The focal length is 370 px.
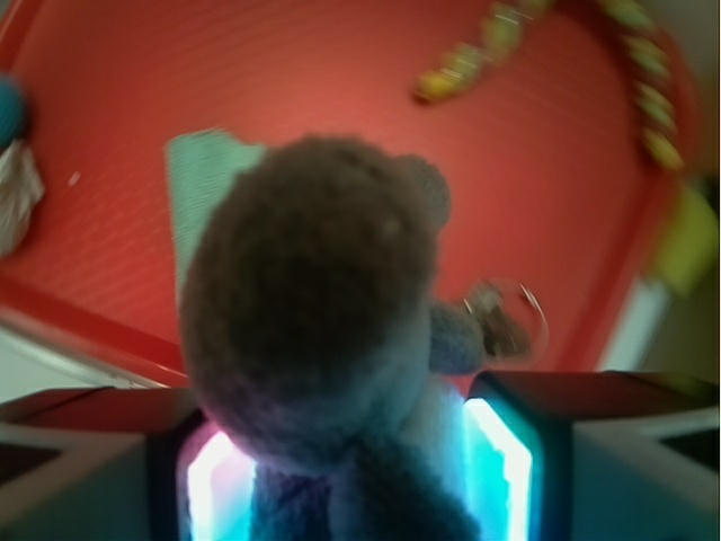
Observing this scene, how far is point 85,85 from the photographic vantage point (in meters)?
0.191

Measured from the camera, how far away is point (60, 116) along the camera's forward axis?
19.2cm

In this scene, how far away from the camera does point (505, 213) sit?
0.725 ft

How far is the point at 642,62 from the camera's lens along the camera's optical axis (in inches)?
8.15

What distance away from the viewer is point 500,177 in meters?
0.218

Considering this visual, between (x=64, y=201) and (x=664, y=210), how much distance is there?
14.13 inches

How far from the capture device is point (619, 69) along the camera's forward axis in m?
0.213

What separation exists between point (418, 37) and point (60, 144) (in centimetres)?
20.9

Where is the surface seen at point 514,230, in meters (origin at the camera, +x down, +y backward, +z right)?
(-0.028, -0.223, 0.104)

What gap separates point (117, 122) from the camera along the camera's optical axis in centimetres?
19.5

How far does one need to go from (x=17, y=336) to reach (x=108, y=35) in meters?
0.180

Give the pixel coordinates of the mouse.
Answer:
(327, 337)

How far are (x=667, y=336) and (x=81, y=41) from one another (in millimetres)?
403

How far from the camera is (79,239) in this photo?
20.2 cm

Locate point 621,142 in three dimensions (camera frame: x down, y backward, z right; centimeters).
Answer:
(-8.4, -22.1, 17.6)
